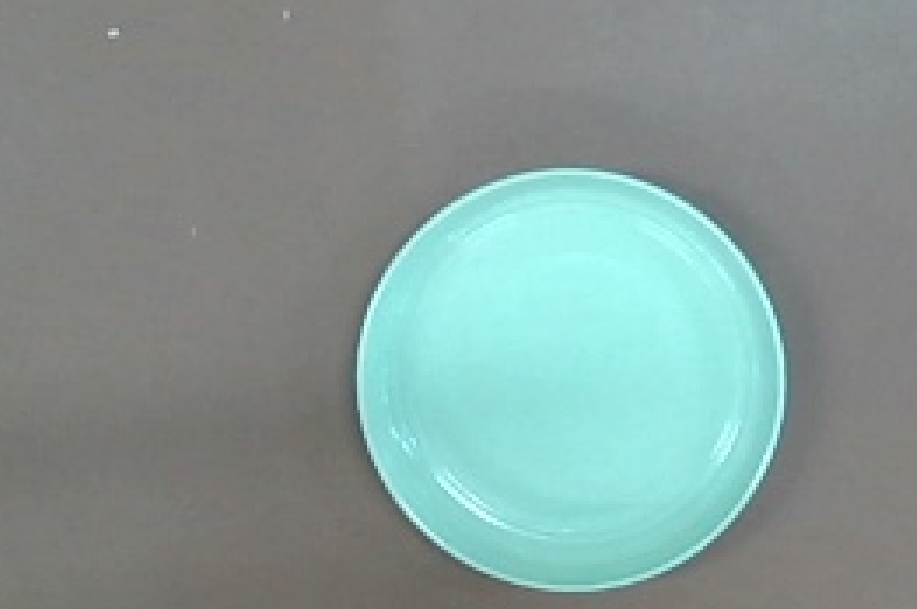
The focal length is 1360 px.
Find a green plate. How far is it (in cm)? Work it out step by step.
Location: (568, 362)
Edges: (358, 379), (782, 379)
Apparent span = 782 - 358 = 424 px
Physical span ≈ 19.7 cm
Distance = focal length * physical span / apparent span = 1360 * 19.7 / 424 = 63.2 cm
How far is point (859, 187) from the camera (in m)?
0.634
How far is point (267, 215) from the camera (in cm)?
64.0
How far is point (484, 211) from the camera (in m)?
0.625
